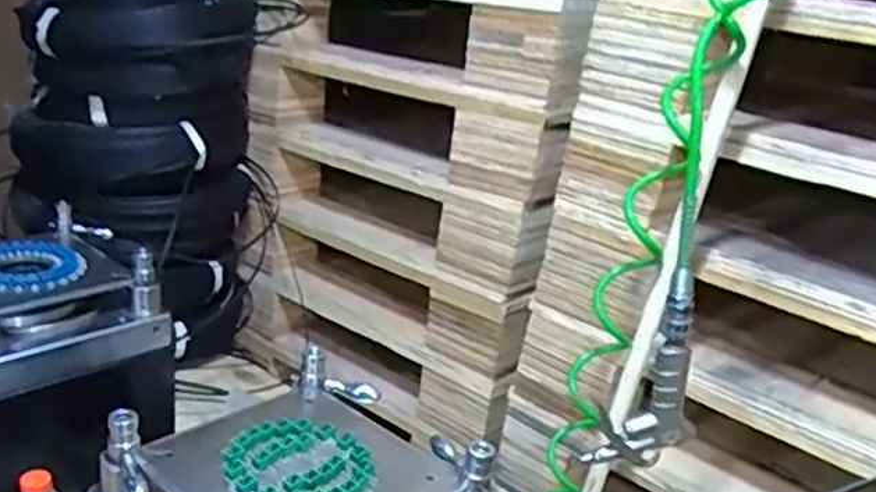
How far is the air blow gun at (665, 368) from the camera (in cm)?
69.4
